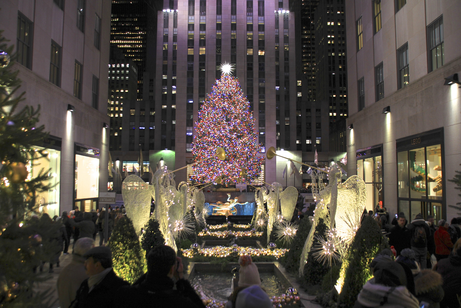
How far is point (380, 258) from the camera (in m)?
3.354
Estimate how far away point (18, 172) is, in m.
2.693
